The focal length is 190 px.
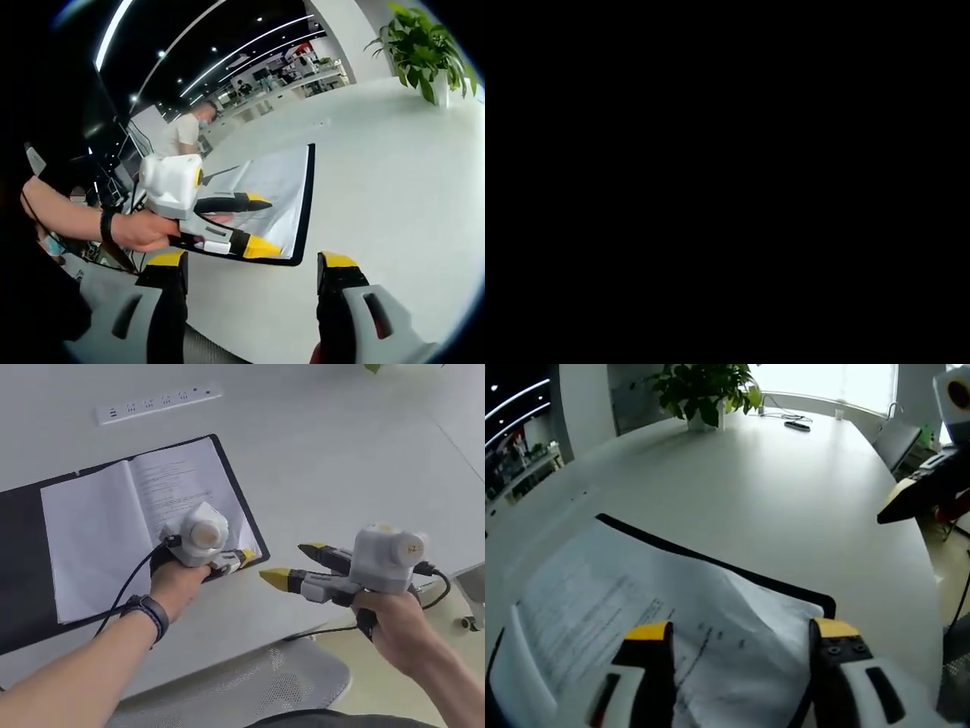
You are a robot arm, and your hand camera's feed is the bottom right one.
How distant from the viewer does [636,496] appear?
0.274 metres

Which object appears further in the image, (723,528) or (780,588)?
(723,528)

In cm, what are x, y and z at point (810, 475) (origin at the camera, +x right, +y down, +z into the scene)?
(14.0, -11.8, 29.0)

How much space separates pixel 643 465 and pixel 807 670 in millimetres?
448

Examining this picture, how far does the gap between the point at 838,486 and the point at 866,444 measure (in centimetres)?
52.0

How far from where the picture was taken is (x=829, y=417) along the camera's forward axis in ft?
3.500

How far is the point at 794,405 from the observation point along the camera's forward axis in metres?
1.533

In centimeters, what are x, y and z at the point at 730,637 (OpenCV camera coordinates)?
(0.1, 5.8, 11.2)

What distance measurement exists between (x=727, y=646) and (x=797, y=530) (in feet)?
0.465

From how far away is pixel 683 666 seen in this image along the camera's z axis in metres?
0.102

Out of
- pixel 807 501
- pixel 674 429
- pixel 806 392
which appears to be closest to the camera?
pixel 807 501

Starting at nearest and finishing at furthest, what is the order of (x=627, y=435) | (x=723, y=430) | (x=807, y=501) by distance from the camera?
(x=807, y=501), (x=723, y=430), (x=627, y=435)

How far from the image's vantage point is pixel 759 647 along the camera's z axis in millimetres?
105

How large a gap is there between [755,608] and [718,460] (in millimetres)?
312

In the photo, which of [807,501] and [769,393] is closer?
[807,501]

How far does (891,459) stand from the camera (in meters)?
0.502

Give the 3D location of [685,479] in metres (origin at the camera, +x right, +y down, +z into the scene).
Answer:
(-0.070, -0.110, 0.300)

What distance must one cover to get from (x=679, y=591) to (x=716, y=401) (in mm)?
557

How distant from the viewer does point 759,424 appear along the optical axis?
65.4cm

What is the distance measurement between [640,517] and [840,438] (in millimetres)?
693

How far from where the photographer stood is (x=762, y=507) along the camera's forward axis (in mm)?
230

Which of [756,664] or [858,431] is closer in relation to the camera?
[756,664]

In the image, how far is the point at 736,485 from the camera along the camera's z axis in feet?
0.898
